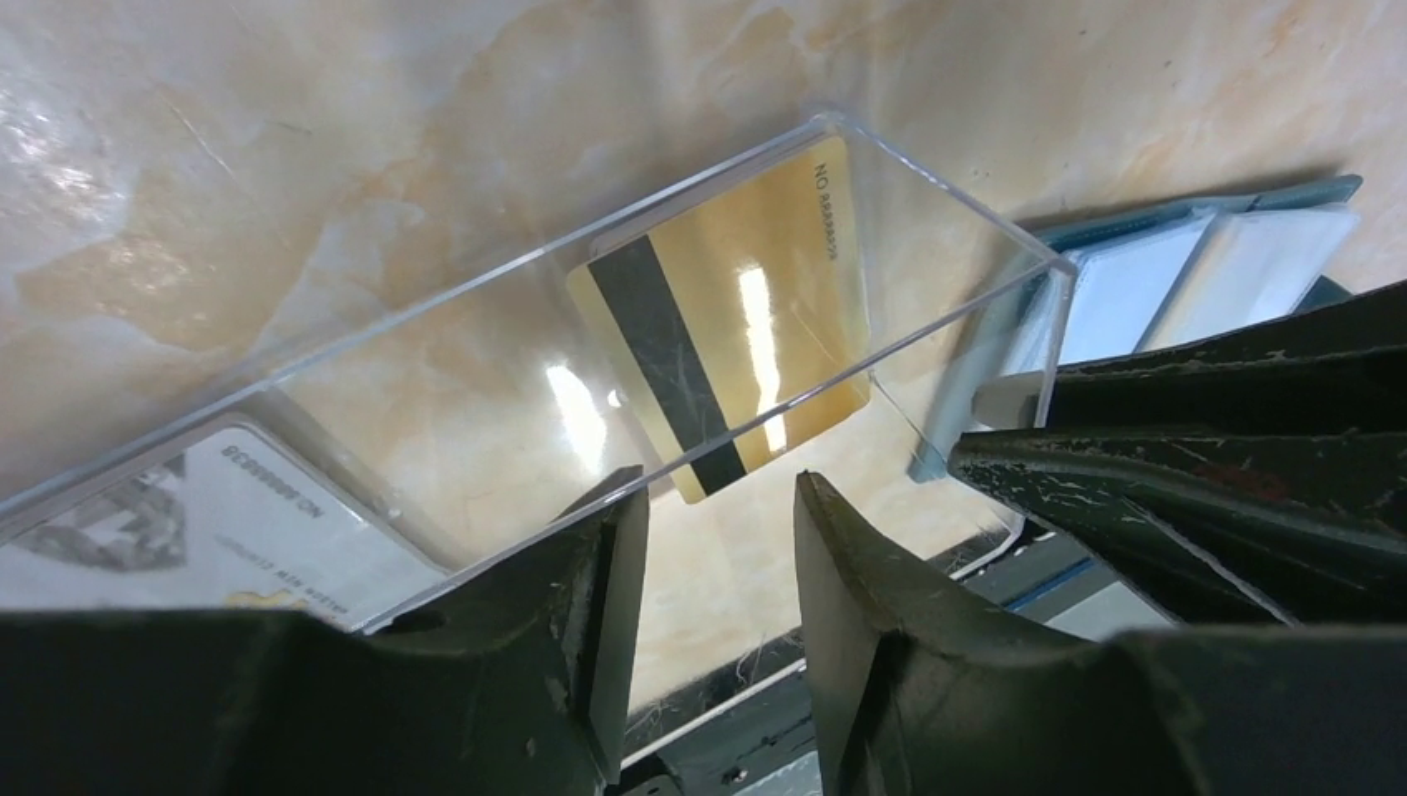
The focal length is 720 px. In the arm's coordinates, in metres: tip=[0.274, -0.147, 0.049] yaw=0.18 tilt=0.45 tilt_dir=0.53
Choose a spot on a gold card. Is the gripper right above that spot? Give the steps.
Gold card: pixel (720, 305)
Where the gripper would land: (665, 408)
Offset right in the picture ≈ 0.014 m
Offset up in the picture ≈ 0.025 m
Picture right, in the arm's axes = (cos(yaw), sin(yaw)) = (cos(0.18), sin(0.18)) = (0.984, 0.179)
Picture up, in the arm's axes = (-sin(yaw), cos(yaw)) = (-0.179, 0.984)
Move = offset right · picture right + offset up · picture up = 0.014 · (0.984, 0.179) + 0.025 · (-0.179, 0.984) = (0.009, 0.027) m
Target = tip + move = (0.274, -0.147) + (0.009, 0.027) = (0.283, -0.120) m
Length of the move = √(0.009² + 0.027²) = 0.028 m
Lined up (within 0.02 m)? 0.028 ≥ 0.02, so no
